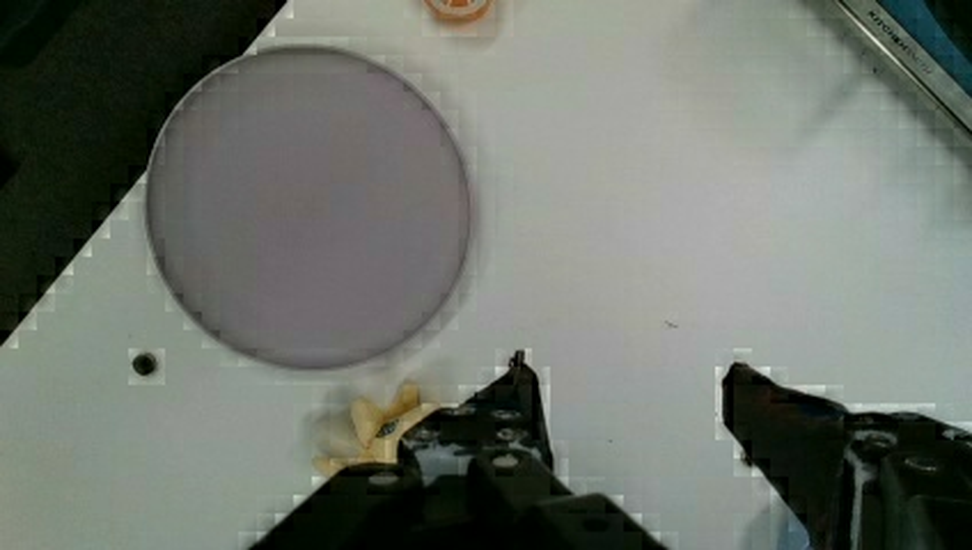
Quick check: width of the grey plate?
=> Approximately 22.4 cm.
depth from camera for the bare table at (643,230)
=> Approximately 51.9 cm.
